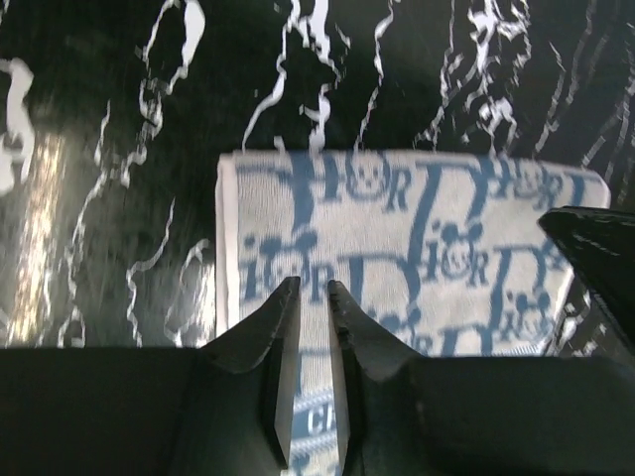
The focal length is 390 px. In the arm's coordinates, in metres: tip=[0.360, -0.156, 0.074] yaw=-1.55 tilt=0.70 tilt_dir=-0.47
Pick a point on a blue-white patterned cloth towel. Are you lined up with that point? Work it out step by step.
Blue-white patterned cloth towel: at (433, 238)
Going straight down, the gripper lands at: (277, 255)
Gap right in the picture ≈ 0.096 m
Gap up in the picture ≈ 0.001 m
Picture right, in the arm's axes = (cos(yaw), sin(yaw)) = (cos(-1.55), sin(-1.55)) = (0.021, -1.000)
Picture up, in the arm's axes = (-sin(yaw), cos(yaw)) = (1.000, 0.021)
Move = gap right × picture right + gap up × picture up = 0.096 × (0.021, -1.000) + 0.001 × (1.000, 0.021) = (0.003, -0.096) m
Goal = tip + move = (0.360, -0.156) + (0.003, -0.096) = (0.363, -0.252) m
Length of the move = √(0.003² + (-0.096)²) = 0.096 m
Lined up (within 0.02 m)? 0.096 ≥ 0.02, so no
